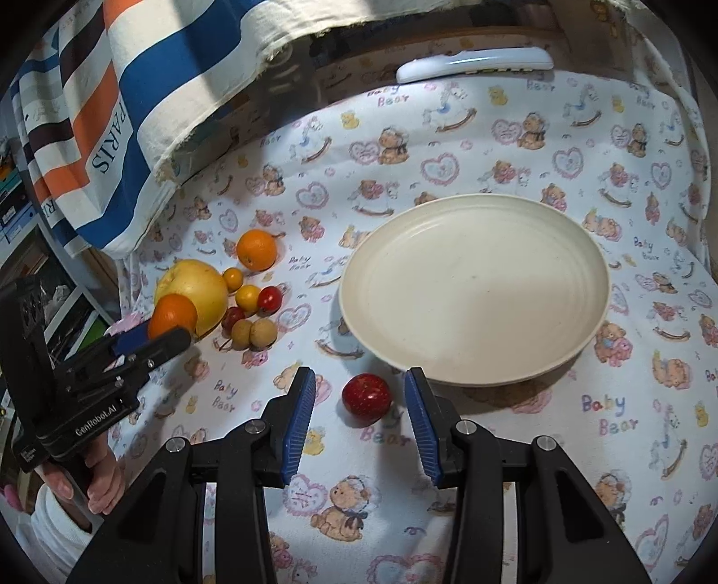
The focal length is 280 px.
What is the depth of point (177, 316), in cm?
17.0
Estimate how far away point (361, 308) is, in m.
0.191
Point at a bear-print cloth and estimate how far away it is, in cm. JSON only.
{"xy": [492, 134], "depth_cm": 18.8}
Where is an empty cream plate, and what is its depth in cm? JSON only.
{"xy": [476, 288], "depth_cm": 18.2}
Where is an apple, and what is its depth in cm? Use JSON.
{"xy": [198, 288], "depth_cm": 23.7}
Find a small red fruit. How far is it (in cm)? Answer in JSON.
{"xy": [366, 398], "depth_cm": 13.9}
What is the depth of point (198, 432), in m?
0.178
